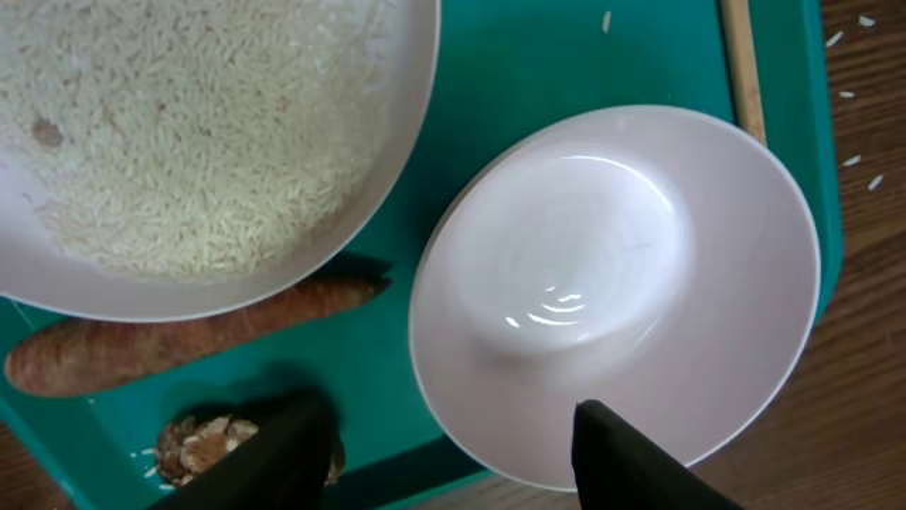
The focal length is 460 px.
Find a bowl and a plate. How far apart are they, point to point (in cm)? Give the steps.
Bowl: pixel (616, 291), depth ~ 17.6 cm
Plate: pixel (200, 142), depth ~ 14.5 cm
Difference in the image plane ~ 15.1 cm
Depth difference = 17.6 - 14.5 = 3.1 cm
Total distance = sqrt(difference in the image plane**2 + depth difference**2) = sqrt(15.1**2 + 3.1**2) = 15.4 cm
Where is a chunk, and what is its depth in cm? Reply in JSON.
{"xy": [211, 442], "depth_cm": 17.0}
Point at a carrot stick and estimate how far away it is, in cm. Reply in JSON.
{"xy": [186, 336], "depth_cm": 15.1}
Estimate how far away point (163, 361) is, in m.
0.15
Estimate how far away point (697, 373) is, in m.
0.16
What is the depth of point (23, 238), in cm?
15.0
